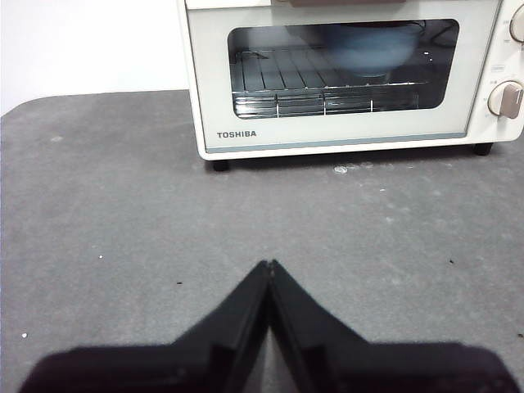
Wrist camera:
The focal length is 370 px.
In the plane at right angles to the fingers, the tool must move to align with the oven located at (343, 78) by 0.075 m to the right and 0.052 m up.
Centering the tool tip on the pale blue bowl located at (369, 47) calls for a sideways translation of 0.096 m to the right.
